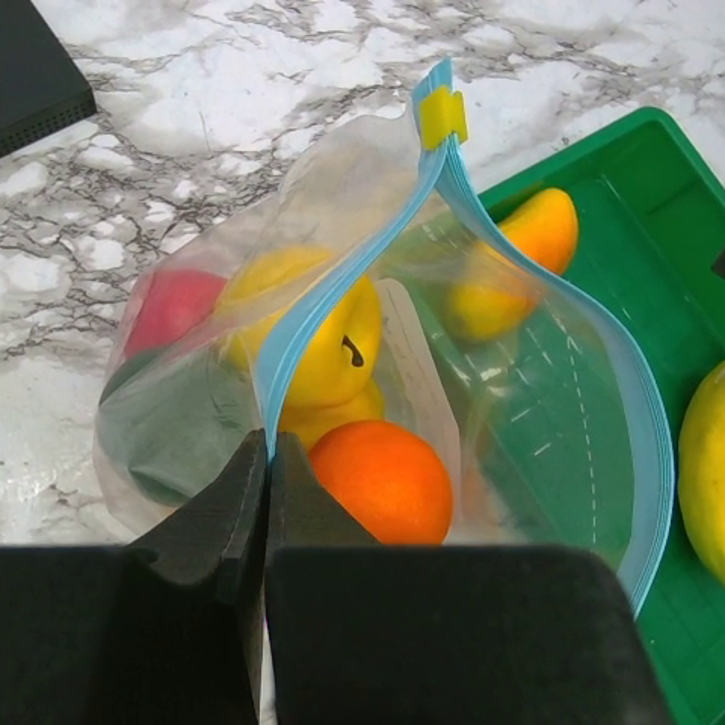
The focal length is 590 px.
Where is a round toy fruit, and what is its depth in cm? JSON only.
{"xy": [384, 475], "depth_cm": 25.7}
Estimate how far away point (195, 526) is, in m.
0.086
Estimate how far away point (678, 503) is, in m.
0.397
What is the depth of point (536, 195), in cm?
38.5
